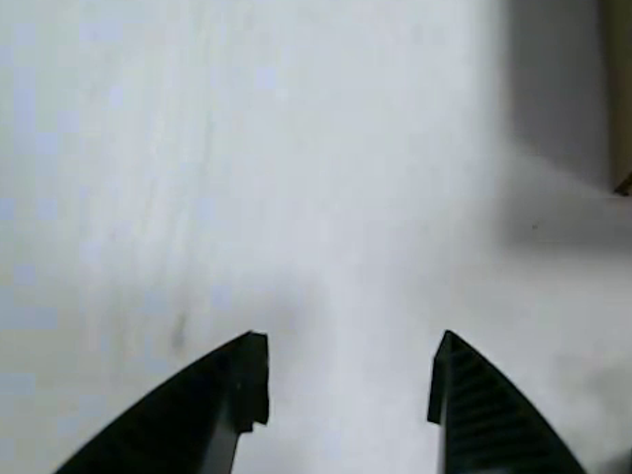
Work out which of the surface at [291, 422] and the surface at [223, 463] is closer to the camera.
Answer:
The surface at [223, 463].
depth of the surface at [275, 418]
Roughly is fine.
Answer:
~17 cm.
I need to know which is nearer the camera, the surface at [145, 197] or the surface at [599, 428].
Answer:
The surface at [599, 428].
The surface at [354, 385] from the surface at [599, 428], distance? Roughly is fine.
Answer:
~6 cm.
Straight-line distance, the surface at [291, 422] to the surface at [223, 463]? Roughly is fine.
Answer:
~6 cm.
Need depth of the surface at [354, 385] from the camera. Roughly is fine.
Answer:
~17 cm.
